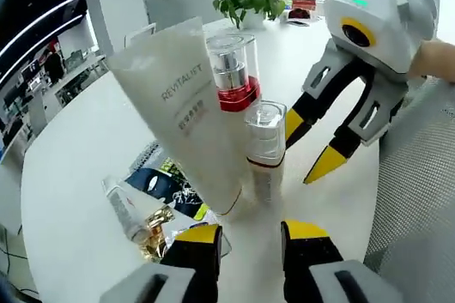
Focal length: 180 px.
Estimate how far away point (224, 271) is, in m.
0.147
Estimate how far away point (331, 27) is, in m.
0.110
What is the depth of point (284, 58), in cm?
49.7
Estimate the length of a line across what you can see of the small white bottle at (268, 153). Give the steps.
Actual size ≈ 2.9 cm
Edge pixels: (246, 153), (284, 154)
Apparent size = √((284 - 246)² + (154 - 153)²) = 38 px
